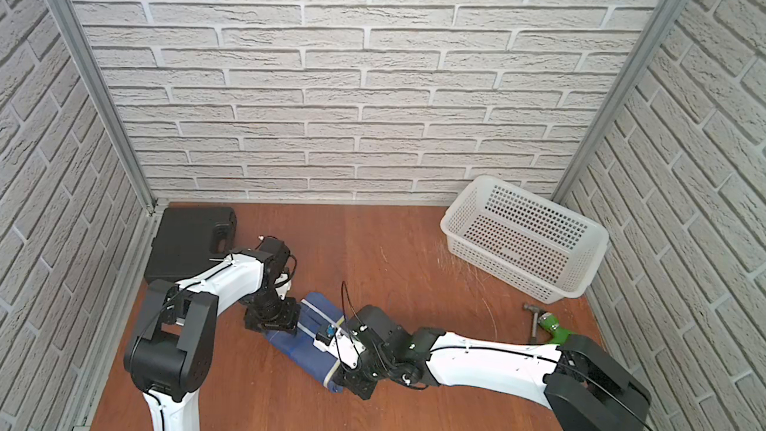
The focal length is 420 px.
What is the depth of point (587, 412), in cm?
45.0
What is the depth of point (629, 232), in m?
0.957
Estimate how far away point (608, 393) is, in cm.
44.6
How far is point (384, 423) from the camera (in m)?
0.856
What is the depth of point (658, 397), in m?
0.878
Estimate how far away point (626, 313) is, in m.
0.971
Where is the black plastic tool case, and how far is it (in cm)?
(186, 238), 107.1 cm
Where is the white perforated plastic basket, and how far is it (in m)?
(544, 250), 1.120 m
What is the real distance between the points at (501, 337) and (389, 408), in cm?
31.5
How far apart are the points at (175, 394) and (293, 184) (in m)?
0.786
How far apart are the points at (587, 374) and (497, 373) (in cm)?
10.4
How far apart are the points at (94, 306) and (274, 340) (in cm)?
43.6
